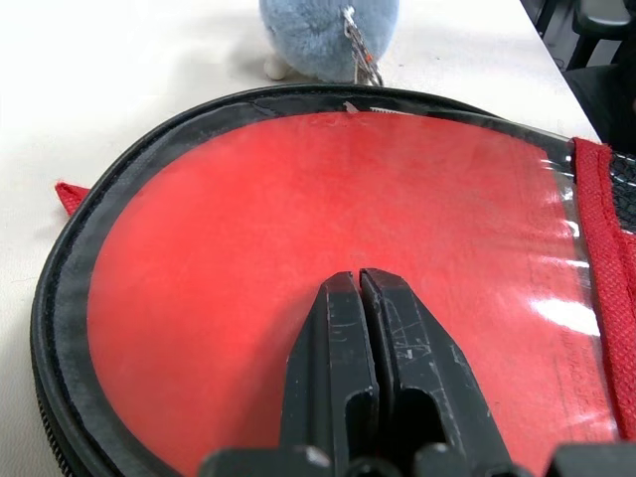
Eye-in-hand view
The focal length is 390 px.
Q1. Estimate depth: the spot at pixel 536,381.
[1] 9.4 cm
[2] 88.4 cm
[3] 41.8 cm
[4] 19.8 cm
A1. [1]

Q2. Estimate depth: the spot at pixel 198,90.
[1] 20.9 cm
[2] 10.6 cm
A2. [1]

Q3. Estimate depth: the spot at pixel 185,460.
[1] 42.8 cm
[2] 13.8 cm
[3] 7.9 cm
[4] 24.3 cm
A3. [3]

Q4. Estimate depth: the spot at pixel 154,443.
[1] 2.5 cm
[2] 4.5 cm
[3] 8.0 cm
A4. [3]

